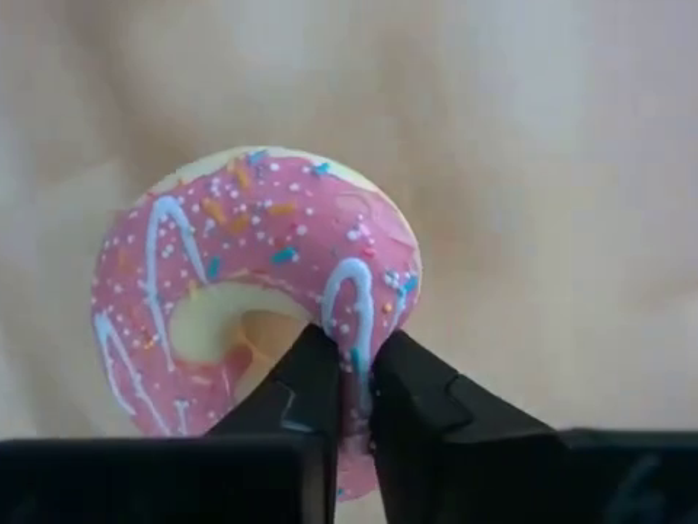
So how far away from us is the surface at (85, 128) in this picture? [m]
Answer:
0.128 m
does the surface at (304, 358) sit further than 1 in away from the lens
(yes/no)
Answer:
yes
